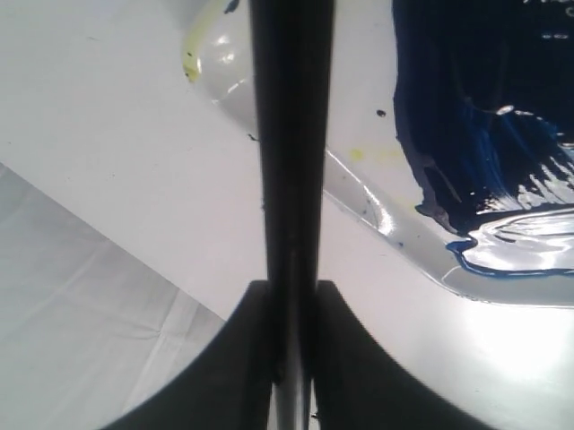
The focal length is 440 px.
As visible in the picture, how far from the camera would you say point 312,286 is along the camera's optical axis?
0.328 ft

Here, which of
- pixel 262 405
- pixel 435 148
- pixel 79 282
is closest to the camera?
pixel 262 405

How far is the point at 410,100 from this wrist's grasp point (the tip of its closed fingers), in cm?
7.6

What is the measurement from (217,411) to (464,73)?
0.107m

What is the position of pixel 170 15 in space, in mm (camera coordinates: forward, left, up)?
(154, 40, 62)

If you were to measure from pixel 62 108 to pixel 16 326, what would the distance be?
356 millimetres

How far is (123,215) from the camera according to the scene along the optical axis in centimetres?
40.5

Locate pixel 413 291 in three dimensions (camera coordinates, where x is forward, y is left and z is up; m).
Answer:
(0.287, -0.082, -0.063)

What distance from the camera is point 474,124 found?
13.9 centimetres

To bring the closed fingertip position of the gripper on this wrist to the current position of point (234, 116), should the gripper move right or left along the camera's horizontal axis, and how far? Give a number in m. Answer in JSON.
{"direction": "left", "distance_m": 0.022}

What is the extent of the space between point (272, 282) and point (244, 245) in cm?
24.5

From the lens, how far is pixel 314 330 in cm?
10.2

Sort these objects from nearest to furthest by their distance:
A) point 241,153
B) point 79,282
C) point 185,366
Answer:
point 241,153 < point 79,282 < point 185,366

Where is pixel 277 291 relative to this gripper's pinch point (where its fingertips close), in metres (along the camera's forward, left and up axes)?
(-0.021, 0.004, 0.010)

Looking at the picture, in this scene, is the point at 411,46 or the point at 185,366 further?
the point at 185,366

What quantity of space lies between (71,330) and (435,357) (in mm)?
434

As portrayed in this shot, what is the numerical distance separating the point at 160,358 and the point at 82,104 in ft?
1.820

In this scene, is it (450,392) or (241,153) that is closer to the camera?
(241,153)

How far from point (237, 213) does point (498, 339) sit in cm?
19.7

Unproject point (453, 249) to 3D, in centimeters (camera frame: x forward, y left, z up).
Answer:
(21.3, -8.0, -2.6)

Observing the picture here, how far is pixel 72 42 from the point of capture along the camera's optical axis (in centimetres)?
19.4

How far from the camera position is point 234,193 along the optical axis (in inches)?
10.35

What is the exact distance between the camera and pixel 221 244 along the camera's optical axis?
362 mm

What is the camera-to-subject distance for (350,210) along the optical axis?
0.206m

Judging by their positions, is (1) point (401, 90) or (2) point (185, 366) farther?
(2) point (185, 366)

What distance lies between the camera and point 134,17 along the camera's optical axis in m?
0.163

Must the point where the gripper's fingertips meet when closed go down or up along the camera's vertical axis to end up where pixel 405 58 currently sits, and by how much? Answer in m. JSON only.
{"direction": "up", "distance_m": 0.071}
